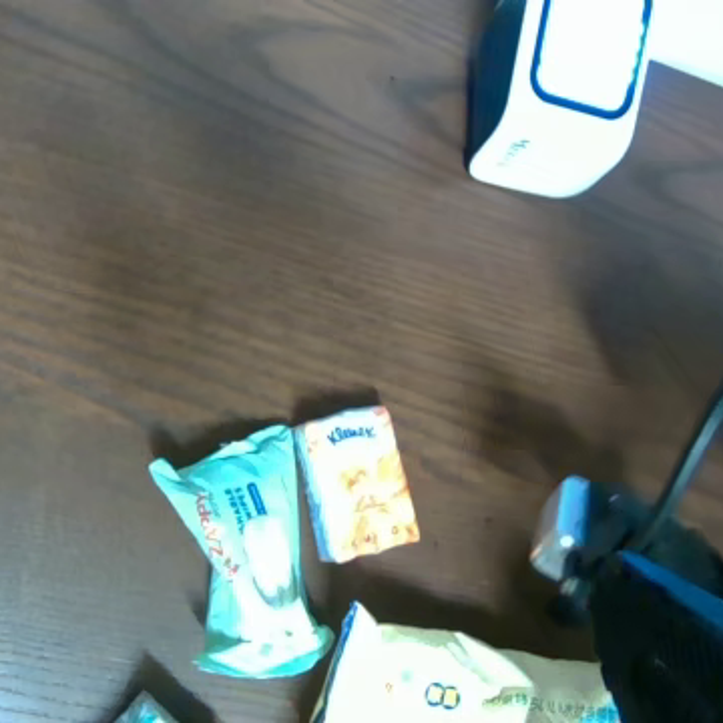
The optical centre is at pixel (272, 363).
Output the position of the green packet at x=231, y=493 relative to the camera: x, y, z in mm, axes x right, y down, z forward. (-21, 63, 316)
